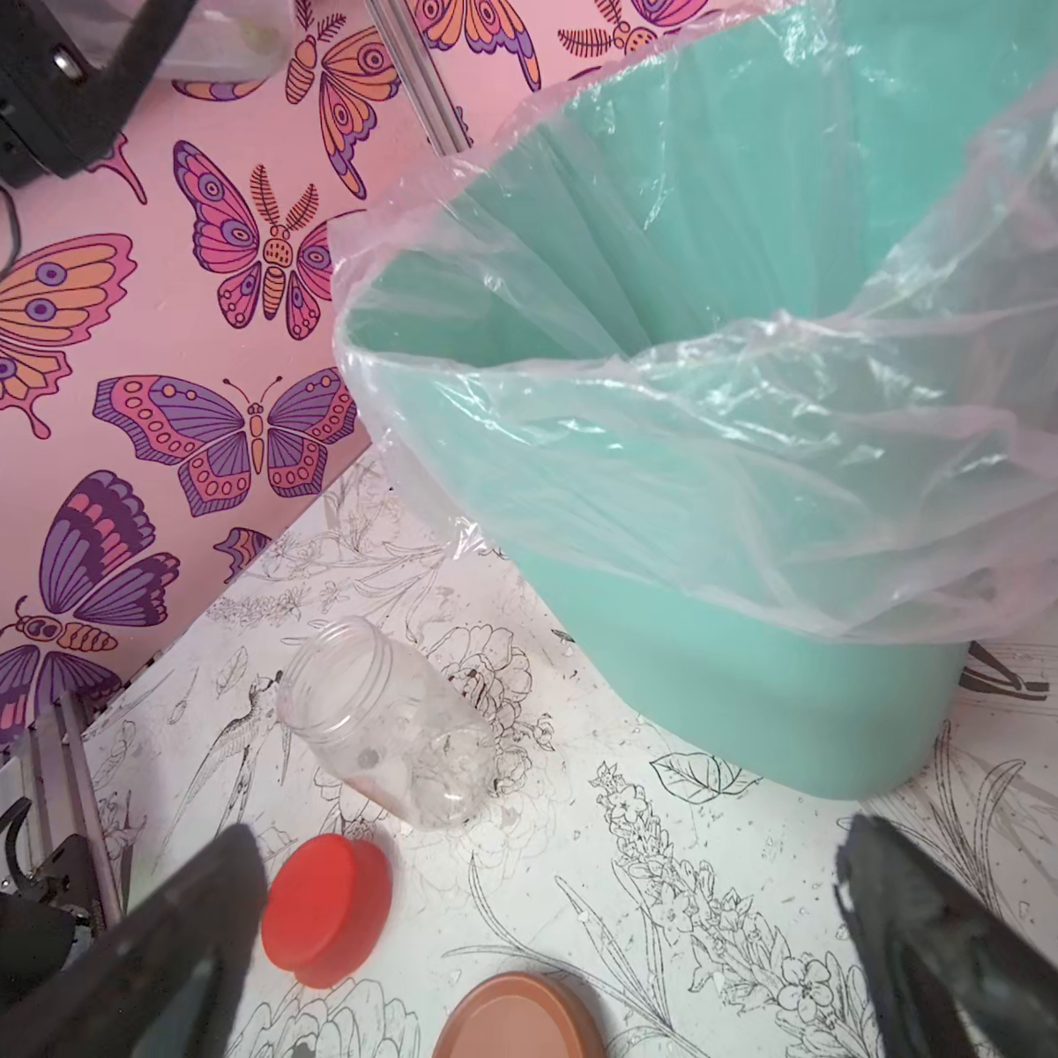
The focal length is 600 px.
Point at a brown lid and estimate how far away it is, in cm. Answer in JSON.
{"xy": [522, 1016], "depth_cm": 27.2}
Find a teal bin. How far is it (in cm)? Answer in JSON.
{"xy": [721, 185], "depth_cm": 29.5}
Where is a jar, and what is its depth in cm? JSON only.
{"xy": [386, 721], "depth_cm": 29.9}
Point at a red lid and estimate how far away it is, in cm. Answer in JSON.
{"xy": [328, 905], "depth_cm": 33.4}
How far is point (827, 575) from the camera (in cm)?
12.6
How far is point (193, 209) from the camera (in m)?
0.612
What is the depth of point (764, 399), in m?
0.108
